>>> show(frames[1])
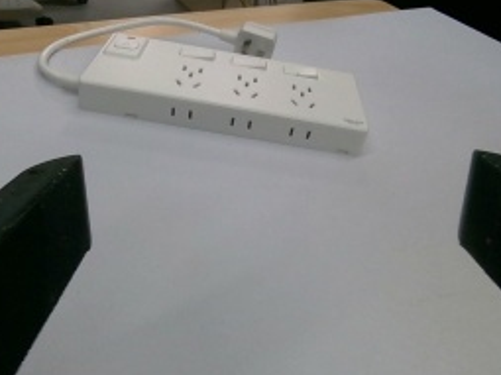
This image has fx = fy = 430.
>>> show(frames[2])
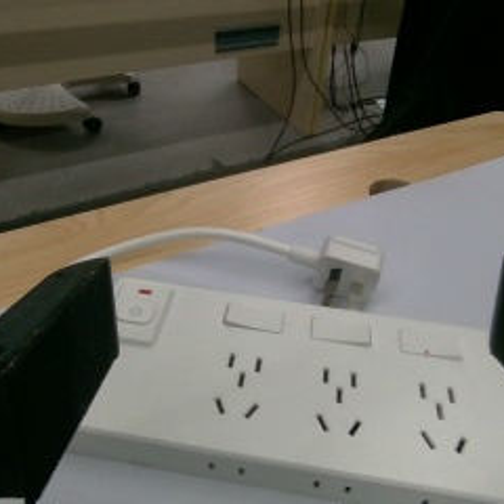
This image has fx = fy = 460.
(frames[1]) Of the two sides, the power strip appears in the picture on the left.
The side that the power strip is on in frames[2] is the right.
